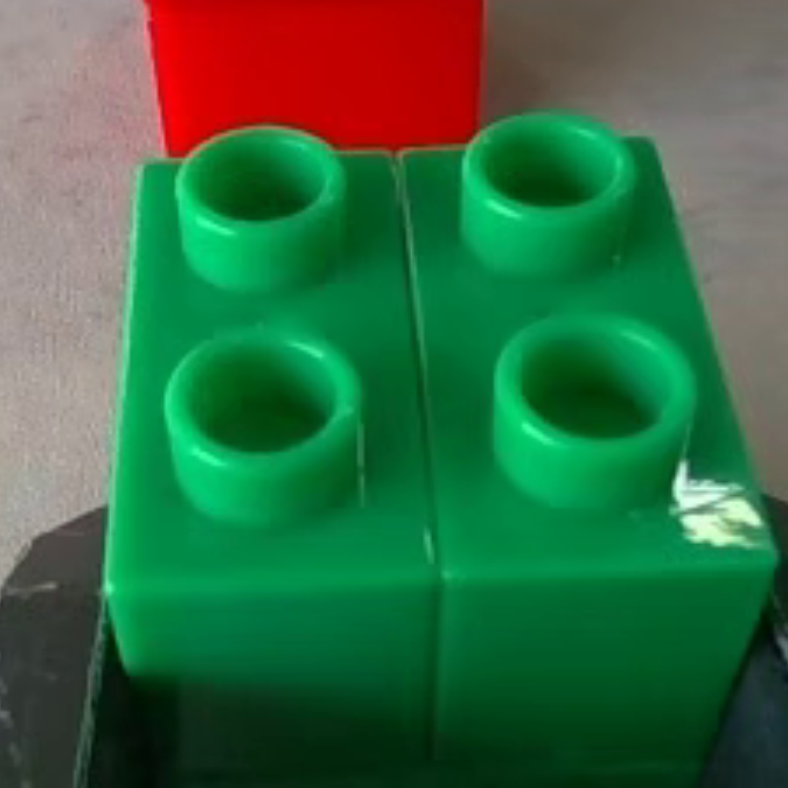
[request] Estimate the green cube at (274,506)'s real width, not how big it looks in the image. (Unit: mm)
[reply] 17 mm
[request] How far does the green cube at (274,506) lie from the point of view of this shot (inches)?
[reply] 2.8 in
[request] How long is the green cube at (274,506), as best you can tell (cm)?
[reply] 4.0 cm
